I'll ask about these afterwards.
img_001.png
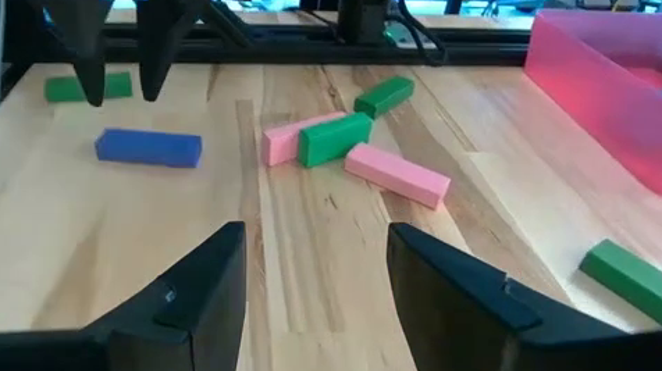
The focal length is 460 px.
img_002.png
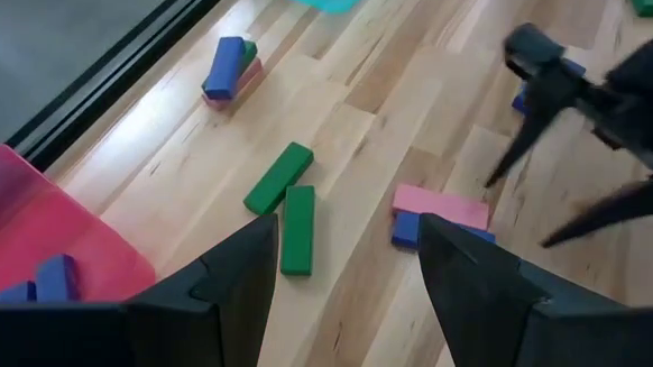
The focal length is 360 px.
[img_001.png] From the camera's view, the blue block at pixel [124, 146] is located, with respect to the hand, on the left.
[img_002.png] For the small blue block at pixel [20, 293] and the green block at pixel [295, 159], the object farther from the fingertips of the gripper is the small blue block.
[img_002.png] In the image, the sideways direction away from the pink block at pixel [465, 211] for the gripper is left.
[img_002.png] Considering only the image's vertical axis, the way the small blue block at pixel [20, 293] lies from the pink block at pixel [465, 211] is down.
